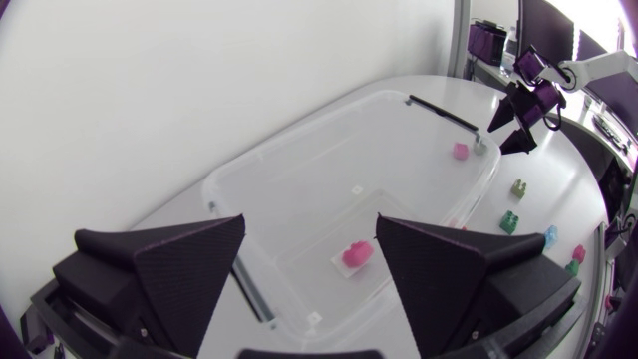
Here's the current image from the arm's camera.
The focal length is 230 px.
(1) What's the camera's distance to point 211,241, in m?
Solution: I'd say 0.074 meters.
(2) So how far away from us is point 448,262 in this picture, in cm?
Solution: Its depth is about 5.2 centimeters.
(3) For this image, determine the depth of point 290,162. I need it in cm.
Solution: Around 25.5 centimeters.
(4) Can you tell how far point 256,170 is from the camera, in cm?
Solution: 23.3 centimeters.
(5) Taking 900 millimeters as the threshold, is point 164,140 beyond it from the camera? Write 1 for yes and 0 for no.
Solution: 0
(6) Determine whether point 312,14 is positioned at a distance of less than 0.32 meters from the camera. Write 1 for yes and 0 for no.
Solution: 0
